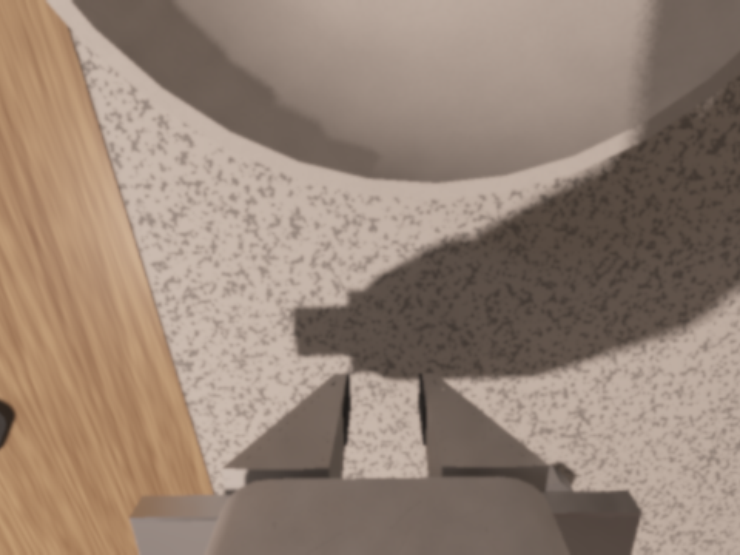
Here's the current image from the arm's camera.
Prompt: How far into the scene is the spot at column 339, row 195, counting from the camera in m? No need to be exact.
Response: 0.13 meters.

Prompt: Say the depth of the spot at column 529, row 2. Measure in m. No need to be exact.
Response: 0.10 meters.

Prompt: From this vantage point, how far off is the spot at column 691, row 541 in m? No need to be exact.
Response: 0.18 meters.

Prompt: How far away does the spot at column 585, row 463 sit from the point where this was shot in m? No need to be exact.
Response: 0.17 meters.

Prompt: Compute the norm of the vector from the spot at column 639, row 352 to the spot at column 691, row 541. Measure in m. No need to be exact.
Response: 0.10 meters.

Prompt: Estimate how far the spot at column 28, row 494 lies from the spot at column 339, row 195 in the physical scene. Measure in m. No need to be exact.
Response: 0.16 meters.

